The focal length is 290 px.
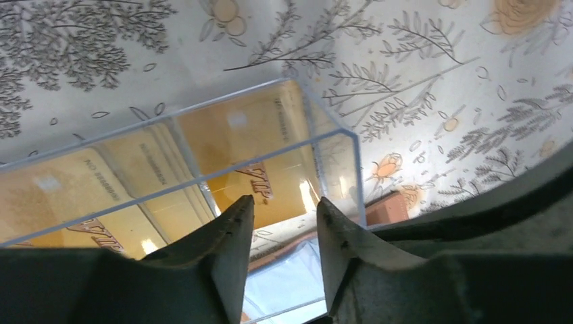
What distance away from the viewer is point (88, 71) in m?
0.120

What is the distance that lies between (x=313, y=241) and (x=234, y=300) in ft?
0.407

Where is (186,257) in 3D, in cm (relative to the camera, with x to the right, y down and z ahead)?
(-2.4, 2.2, 7.0)

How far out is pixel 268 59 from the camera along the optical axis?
13.5cm

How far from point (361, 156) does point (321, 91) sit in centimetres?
5.4

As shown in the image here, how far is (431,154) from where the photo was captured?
194mm

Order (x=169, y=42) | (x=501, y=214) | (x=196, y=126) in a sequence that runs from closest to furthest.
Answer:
(x=501, y=214) → (x=169, y=42) → (x=196, y=126)

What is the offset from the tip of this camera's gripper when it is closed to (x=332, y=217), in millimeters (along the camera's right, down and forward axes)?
(19, 1, -40)

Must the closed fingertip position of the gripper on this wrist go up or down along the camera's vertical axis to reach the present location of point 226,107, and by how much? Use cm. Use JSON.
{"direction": "up", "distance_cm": 4.7}

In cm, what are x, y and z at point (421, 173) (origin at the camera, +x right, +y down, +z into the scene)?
(9.3, 0.6, 20.2)

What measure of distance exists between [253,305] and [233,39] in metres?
0.196

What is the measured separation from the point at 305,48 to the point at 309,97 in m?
0.024

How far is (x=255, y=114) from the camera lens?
0.145 metres

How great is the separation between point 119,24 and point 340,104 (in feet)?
0.350

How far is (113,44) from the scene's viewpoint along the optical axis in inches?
4.61

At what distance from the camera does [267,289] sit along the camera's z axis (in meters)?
0.221

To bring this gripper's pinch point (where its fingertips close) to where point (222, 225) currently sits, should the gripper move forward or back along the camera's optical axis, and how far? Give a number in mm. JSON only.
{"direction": "back", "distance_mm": 48}

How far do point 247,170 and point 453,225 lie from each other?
10.0 centimetres

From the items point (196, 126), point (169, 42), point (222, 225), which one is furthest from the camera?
point (196, 126)

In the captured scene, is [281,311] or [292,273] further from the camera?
[281,311]

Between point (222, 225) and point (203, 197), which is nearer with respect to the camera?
point (222, 225)

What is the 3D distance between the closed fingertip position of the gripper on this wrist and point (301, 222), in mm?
58

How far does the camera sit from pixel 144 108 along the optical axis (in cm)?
13.4

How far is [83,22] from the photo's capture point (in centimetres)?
11.1

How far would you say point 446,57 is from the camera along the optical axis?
0.510 ft

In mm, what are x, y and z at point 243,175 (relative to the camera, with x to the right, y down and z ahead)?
(-24, 6, 158)

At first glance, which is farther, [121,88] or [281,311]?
[281,311]
